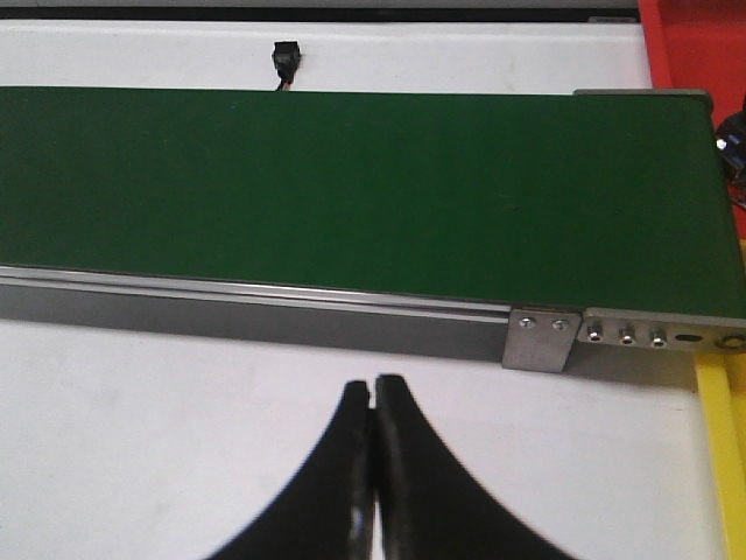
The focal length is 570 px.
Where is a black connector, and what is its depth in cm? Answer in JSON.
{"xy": [286, 57], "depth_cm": 48.6}
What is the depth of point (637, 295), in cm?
27.5
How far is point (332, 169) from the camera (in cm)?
34.0
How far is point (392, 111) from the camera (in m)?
0.361
